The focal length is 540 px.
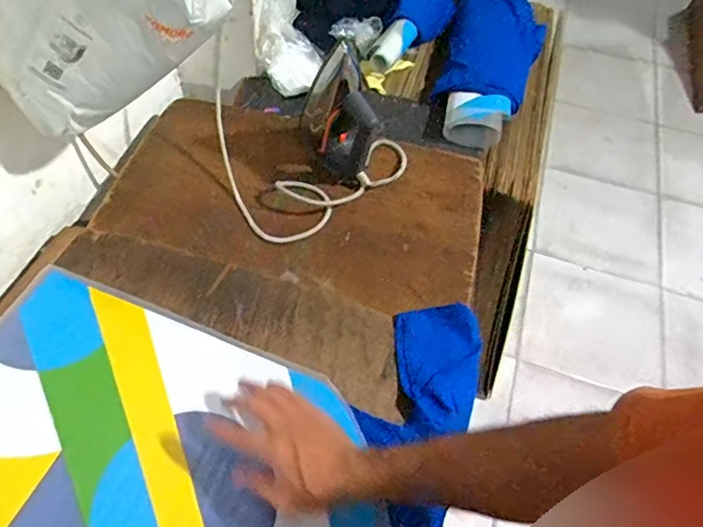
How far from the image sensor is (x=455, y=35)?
3.473 ft

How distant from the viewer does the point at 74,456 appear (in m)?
0.603

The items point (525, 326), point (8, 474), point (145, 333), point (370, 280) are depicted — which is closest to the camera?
point (8, 474)

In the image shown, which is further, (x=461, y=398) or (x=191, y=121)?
(x=191, y=121)

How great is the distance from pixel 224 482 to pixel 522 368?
1202 millimetres

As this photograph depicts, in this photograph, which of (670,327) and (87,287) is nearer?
(87,287)

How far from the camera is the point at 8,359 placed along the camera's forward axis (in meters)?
0.657

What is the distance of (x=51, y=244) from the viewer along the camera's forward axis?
2.554ft

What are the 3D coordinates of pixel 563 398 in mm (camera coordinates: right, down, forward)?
(606, 388, 1608)

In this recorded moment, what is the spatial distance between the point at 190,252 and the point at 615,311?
137.2cm

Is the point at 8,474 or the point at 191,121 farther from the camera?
the point at 191,121

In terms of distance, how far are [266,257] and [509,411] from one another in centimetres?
109.5

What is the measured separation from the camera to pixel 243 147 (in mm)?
866

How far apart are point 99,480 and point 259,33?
73.5cm

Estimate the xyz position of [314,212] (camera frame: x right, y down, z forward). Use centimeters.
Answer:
(-5.6, -7.7, 80.5)

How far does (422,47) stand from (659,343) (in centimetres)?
118.1

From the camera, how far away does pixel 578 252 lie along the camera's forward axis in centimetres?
182.3

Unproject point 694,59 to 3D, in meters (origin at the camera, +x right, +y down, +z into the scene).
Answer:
(1.329, -0.793, 2.151)

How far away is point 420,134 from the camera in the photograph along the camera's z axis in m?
0.927

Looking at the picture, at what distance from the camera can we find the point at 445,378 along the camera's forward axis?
2.194 feet

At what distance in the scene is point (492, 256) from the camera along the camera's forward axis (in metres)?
0.998

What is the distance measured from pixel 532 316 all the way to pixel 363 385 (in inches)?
42.42

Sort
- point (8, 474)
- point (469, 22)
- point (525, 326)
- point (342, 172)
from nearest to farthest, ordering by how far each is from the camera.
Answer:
point (8, 474), point (342, 172), point (469, 22), point (525, 326)
